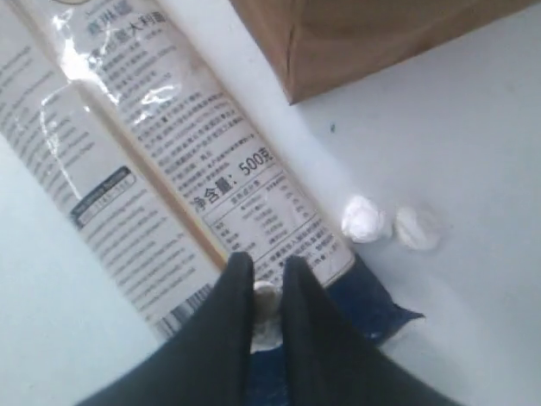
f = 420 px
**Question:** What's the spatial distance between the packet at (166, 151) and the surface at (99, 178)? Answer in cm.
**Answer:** ~3.1 cm

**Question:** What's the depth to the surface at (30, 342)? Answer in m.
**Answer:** ~0.199 m

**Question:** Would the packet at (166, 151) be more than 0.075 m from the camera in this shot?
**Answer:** yes

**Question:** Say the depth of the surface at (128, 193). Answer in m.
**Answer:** ~0.176 m

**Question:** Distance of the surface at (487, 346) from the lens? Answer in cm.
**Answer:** ~18.2 cm

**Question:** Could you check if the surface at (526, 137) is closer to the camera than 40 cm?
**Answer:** yes

